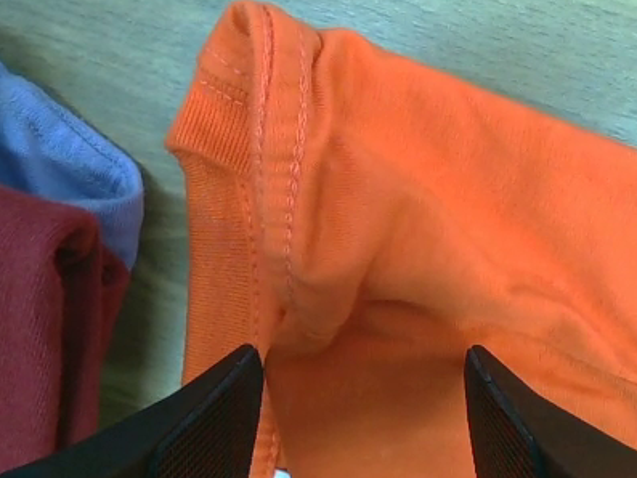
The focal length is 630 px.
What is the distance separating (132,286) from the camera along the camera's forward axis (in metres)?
0.169

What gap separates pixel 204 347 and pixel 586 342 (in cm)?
9.7

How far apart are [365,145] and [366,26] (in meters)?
0.029

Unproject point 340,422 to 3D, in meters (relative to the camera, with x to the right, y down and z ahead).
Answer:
(0.006, 0.047, 0.158)

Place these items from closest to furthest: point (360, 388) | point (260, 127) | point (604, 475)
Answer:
point (604, 475) → point (260, 127) → point (360, 388)

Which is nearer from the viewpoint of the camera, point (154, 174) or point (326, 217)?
point (326, 217)

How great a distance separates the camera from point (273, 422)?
0.162 m

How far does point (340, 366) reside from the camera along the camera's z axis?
155mm

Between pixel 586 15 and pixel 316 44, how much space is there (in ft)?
0.204

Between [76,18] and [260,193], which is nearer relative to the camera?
[260,193]

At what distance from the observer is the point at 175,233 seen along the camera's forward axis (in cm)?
16.5

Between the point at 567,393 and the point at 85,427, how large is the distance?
0.113 m

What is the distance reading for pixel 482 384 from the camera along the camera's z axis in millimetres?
117

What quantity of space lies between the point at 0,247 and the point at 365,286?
7.4 cm

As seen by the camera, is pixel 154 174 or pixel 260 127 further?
pixel 154 174

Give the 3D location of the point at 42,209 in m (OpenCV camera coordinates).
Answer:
(-0.050, -0.005, 0.120)

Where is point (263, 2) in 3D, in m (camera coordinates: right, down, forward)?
(-0.012, -0.055, 0.152)

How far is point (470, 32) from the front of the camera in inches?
5.74

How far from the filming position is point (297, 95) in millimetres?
137

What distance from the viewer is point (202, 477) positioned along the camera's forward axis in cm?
10.0

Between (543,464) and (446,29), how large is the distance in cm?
10.5

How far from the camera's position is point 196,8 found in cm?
15.5

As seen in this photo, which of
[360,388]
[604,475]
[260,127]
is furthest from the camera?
[360,388]
